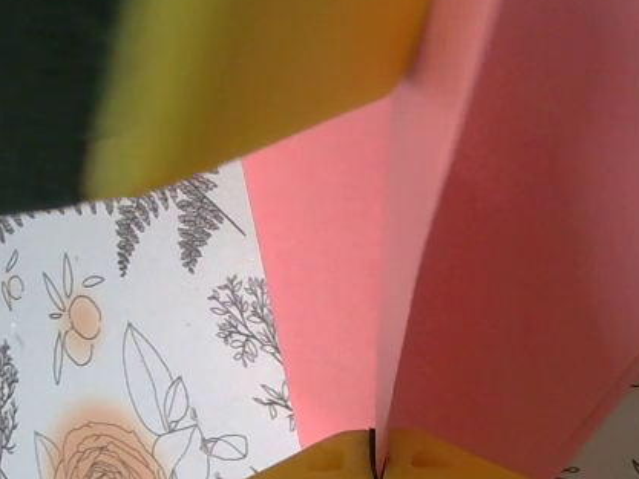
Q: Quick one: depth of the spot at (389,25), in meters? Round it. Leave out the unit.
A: 0.06
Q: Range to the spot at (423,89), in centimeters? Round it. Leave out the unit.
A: 10
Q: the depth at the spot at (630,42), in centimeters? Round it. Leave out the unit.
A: 8
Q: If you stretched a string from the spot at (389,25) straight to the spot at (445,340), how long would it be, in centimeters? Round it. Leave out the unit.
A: 6
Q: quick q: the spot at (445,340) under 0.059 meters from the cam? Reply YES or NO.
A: NO
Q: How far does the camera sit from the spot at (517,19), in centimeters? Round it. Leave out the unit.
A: 9
